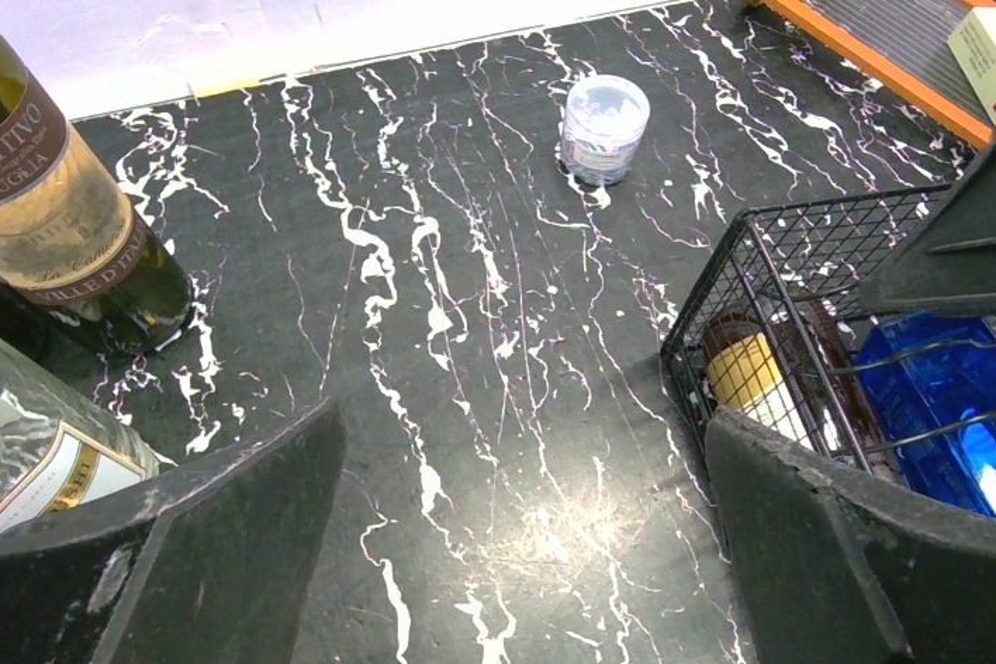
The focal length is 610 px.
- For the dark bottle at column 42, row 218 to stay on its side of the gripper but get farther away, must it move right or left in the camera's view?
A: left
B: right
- A
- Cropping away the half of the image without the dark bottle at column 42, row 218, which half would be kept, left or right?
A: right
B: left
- B
